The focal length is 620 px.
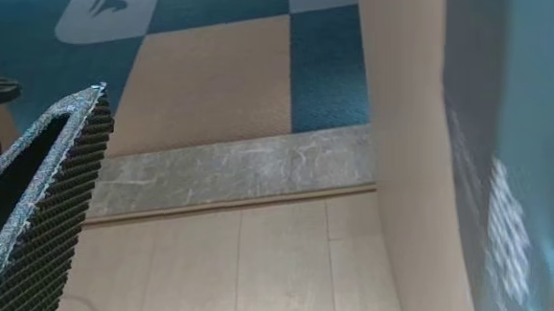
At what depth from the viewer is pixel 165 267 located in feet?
4.46

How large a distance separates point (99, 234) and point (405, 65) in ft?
3.49

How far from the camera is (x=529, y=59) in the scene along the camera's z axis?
0.10 metres

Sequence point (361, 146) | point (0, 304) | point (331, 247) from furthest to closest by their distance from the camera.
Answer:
point (361, 146), point (331, 247), point (0, 304)

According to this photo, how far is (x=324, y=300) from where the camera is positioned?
1198mm

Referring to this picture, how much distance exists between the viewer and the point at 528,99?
105 mm

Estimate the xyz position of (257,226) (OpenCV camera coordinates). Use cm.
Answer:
(-4.2, 15.7, 138.8)

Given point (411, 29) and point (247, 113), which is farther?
point (247, 113)

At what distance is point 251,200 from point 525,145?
1348 millimetres

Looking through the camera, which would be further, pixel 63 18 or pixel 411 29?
pixel 63 18

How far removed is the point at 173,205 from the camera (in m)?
1.50

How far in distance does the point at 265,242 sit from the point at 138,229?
32.6 cm

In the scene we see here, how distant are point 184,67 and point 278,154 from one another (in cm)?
61.4

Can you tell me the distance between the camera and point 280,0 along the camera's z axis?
2.22 m

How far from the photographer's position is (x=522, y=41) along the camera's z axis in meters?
0.10

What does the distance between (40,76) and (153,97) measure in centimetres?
53.8

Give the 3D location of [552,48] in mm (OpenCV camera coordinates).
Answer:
(41, -16, 91)

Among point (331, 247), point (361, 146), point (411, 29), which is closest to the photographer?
point (411, 29)

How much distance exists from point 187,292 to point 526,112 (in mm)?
1245

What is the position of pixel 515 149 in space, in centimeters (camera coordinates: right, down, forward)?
(4.5, -0.1, 11.6)

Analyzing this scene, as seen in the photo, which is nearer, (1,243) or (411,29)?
(1,243)

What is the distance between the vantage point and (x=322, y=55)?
1.88 metres

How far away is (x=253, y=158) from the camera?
1.56 metres
